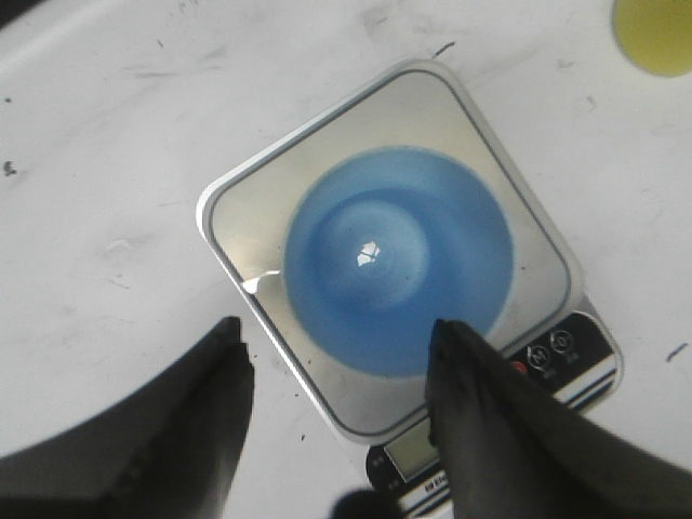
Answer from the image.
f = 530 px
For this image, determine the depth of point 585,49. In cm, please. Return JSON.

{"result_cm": 29.6}

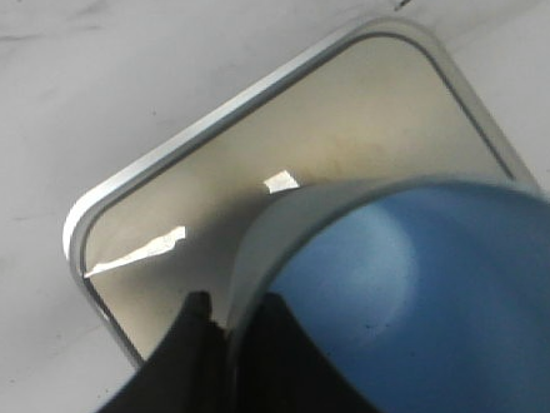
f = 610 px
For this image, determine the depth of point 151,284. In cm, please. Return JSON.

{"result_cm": 19.3}

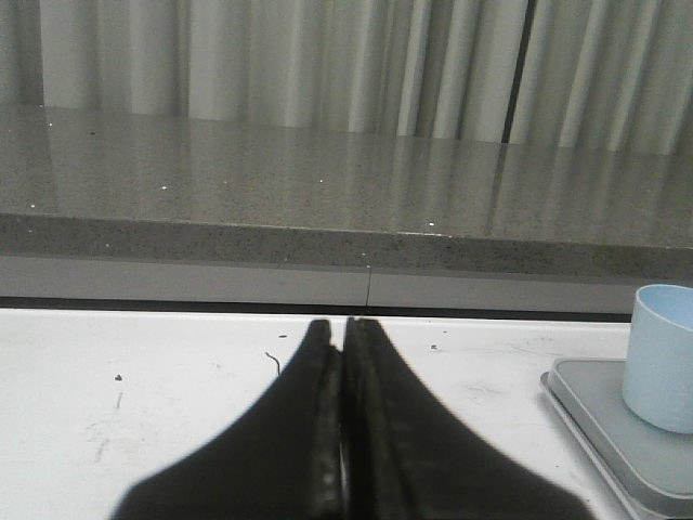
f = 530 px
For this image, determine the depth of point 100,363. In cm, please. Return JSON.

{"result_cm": 44.3}

